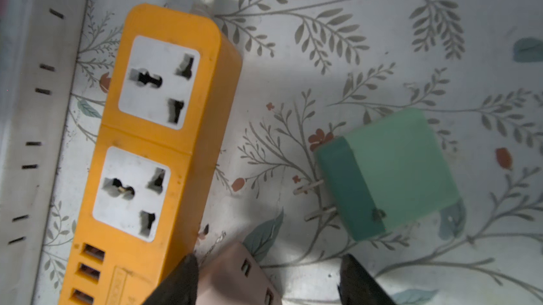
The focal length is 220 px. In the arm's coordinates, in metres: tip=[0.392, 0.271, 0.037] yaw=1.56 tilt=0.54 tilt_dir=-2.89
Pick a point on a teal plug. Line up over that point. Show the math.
Teal plug: pixel (389, 182)
Where the gripper would land: (278, 243)
Error right in the image ≈ 0.048 m
Error up in the image ≈ 0.036 m
Image right, in the arm's axes = (cos(yaw), sin(yaw)) = (cos(1.56), sin(1.56)) = (0.011, 1.000)
Image up, in the arm's axes = (-sin(yaw), cos(yaw)) = (-1.000, 0.011)
Move = error right × image right + error up × image up = 0.048 × (0.011, 1.000) + 0.036 × (-1.000, 0.011) = (-0.035, 0.048) m
New position = tip + move = (0.392, 0.271) + (-0.035, 0.048) = (0.357, 0.319) m
Length of the move = √((-0.035)² + 0.048²) = 0.059 m
Already lined up (within 0.02 m)? 0.059 ≥ 0.02, so no
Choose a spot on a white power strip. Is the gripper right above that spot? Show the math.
White power strip: pixel (25, 111)
Where the gripper would land: (278, 243)
Error right in the image ≈ -0.139 m
Error up in the image ≈ 0.068 m
Image right, in the arm's axes = (cos(yaw), sin(yaw)) = (cos(1.56), sin(1.56)) = (0.011, 1.000)
Image up, in the arm's axes = (-sin(yaw), cos(yaw)) = (-1.000, 0.011)
Move = error right × image right + error up × image up = -0.139 × (0.011, 1.000) + 0.068 × (-1.000, 0.011) = (-0.070, -0.138) m
New position = tip + move = (0.392, 0.271) + (-0.070, -0.138) = (0.322, 0.133) m
Length of the move = √((-0.070)² + (-0.138)²) = 0.155 m
Lined up (within 0.02 m)? 0.155 ≥ 0.02, so no
